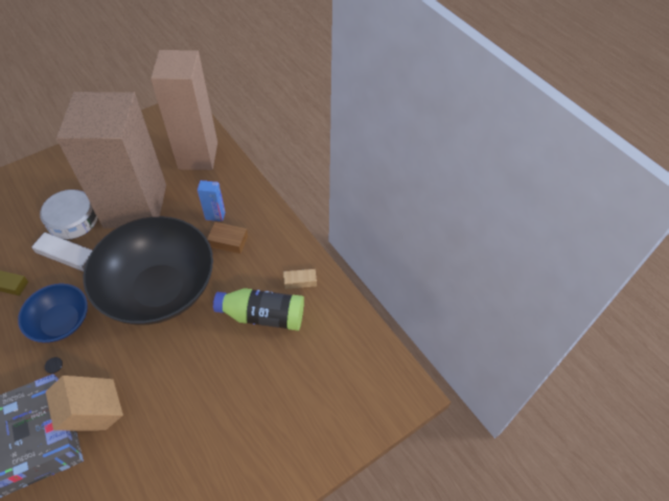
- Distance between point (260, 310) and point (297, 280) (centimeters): 9.1cm
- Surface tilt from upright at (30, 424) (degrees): 90°
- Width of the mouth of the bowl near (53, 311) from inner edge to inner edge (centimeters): 9.2cm
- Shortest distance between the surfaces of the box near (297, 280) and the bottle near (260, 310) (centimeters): 2.7cm
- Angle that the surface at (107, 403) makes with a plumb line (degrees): 37°
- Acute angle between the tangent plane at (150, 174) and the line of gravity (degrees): 0°
